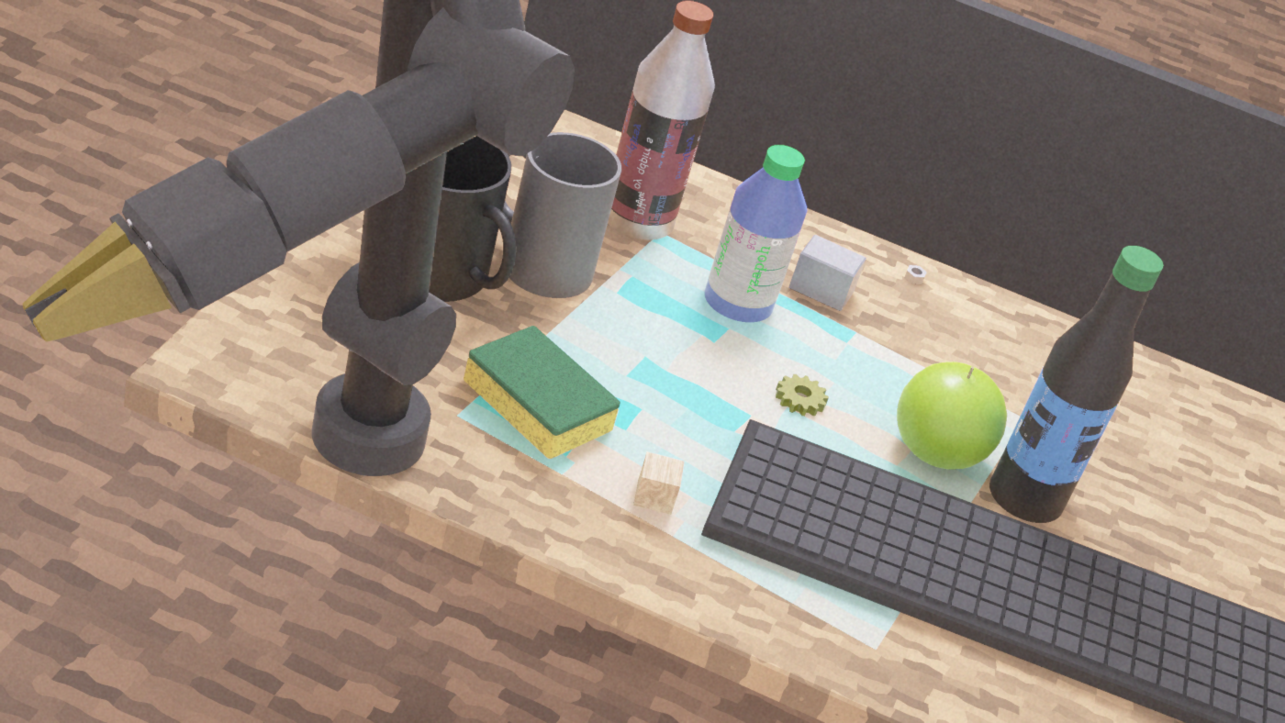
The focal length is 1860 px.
Operator: Work out which of the nut seen at (915,274) and the keyboard seen at (1000,582) is closer to the camera.
Robot: keyboard
Operator: Let me know the depth of the mug seen at (562,214). (in metres) Round it. Number only.
Robot: 1.4
Operator: Tell me the distance from the viewpoint to point (927,456). (in metres) Round it. Number only.
Robot: 1.4
Operator: i need the depth for the block seen at (827,272)
(in metres) Round it. Number only.
Robot: 1.6
